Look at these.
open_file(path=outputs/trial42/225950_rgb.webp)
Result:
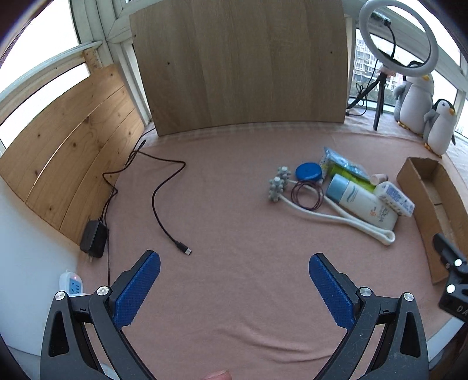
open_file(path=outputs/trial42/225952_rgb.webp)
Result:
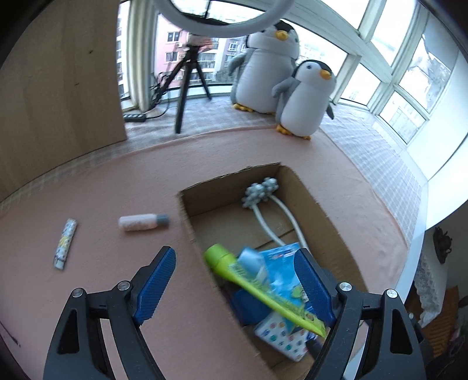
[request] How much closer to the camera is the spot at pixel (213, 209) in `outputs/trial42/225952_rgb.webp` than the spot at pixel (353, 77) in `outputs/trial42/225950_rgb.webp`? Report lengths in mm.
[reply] 131 millimetres
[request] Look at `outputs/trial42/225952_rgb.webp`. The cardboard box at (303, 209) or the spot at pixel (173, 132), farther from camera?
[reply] the spot at pixel (173, 132)
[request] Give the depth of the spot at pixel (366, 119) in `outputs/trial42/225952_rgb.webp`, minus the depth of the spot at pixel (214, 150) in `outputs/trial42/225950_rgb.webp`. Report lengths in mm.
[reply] 457 millimetres
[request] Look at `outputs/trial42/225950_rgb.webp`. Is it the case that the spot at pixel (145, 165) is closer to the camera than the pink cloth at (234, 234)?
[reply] no
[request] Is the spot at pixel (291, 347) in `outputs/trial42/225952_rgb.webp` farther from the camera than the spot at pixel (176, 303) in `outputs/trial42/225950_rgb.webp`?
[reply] no
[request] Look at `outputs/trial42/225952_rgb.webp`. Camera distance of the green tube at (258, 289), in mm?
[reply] 166 millimetres
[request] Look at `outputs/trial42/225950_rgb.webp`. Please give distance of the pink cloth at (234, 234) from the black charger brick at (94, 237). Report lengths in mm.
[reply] 265 millimetres
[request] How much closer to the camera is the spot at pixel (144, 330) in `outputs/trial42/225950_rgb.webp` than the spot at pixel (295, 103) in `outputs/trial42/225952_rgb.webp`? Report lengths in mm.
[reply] 169 millimetres
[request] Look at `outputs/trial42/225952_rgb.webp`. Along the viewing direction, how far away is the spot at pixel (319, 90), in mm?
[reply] 323 millimetres
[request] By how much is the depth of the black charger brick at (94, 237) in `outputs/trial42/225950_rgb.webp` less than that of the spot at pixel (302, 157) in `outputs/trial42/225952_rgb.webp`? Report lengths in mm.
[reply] 139 millimetres
